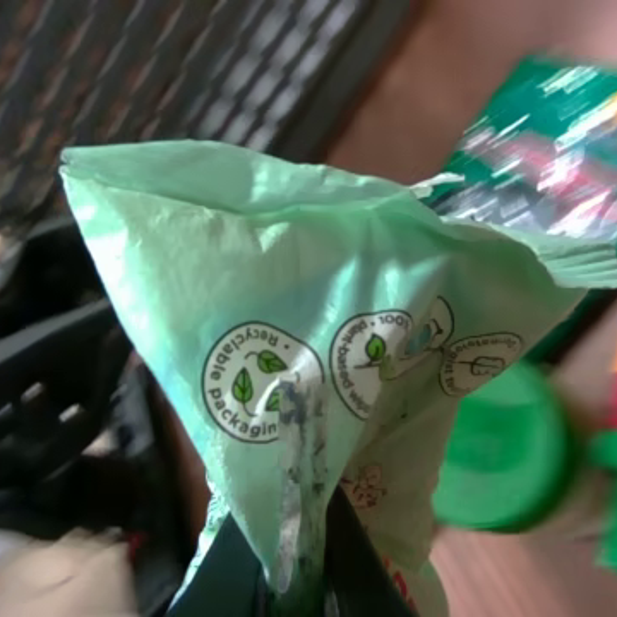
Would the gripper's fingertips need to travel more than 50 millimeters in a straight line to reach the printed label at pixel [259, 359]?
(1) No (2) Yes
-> (1)
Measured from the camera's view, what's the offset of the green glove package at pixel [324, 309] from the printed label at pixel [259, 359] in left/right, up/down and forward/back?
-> 9 millimeters right / 7 millimeters up / 3 millimeters forward.
